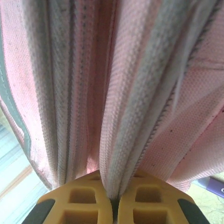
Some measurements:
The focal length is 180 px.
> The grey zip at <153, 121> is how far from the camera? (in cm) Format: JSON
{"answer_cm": 5.8}
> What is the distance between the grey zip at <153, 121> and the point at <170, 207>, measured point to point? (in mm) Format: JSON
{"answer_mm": 28}
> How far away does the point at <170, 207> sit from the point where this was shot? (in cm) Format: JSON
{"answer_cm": 5.8}
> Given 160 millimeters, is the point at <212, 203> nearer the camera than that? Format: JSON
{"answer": false}
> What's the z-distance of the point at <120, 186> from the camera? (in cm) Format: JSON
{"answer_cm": 7.0}
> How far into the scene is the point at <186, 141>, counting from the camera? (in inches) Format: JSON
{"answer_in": 3.4}
